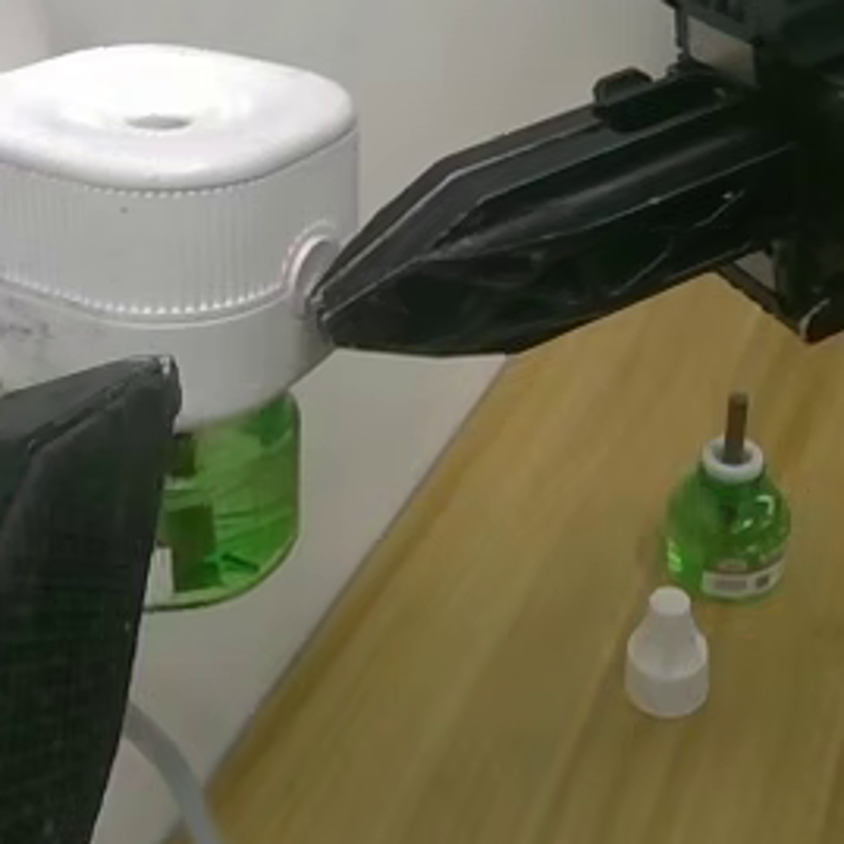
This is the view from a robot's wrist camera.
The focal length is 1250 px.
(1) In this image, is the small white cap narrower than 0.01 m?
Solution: No
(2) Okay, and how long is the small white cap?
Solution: 0.042 m
